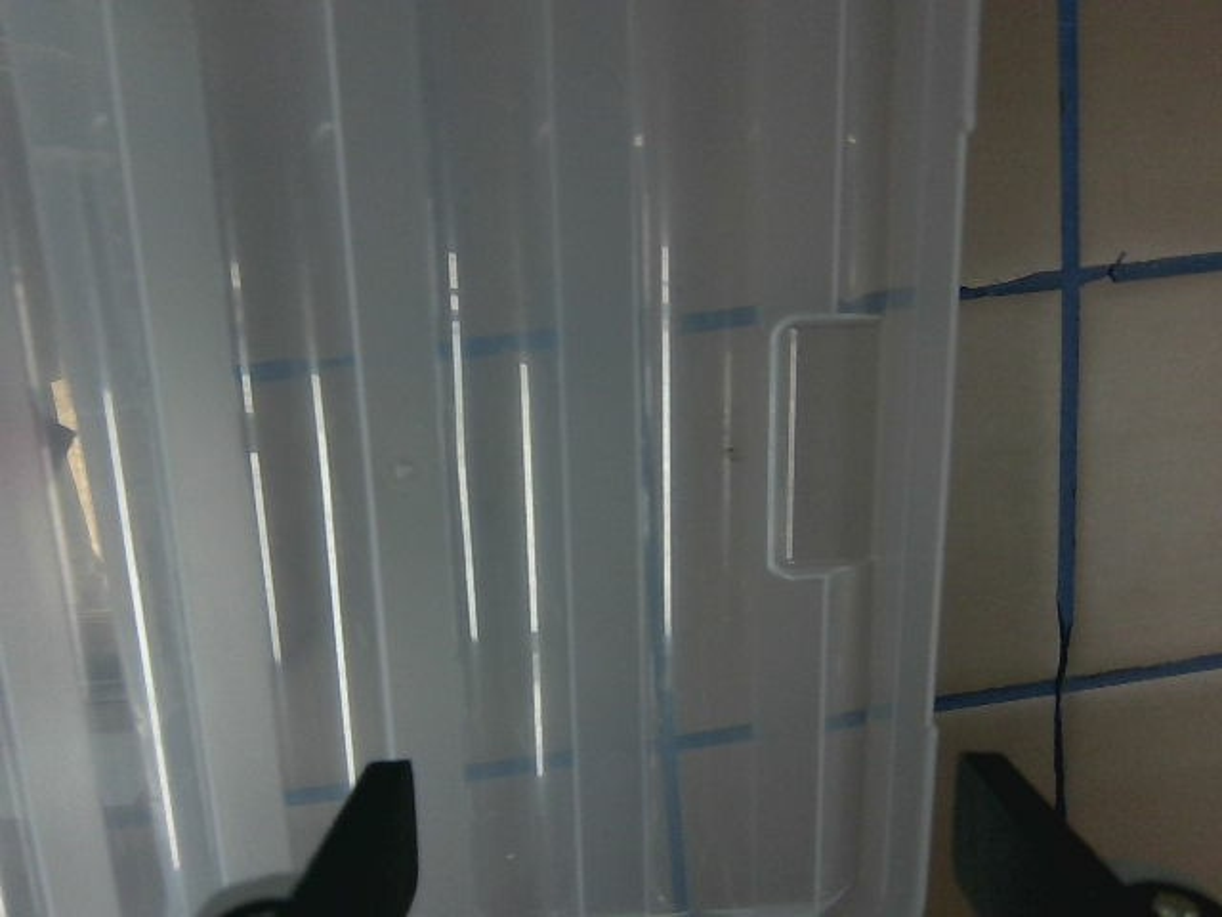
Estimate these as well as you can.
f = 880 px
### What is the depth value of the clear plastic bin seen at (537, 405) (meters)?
0.461 m

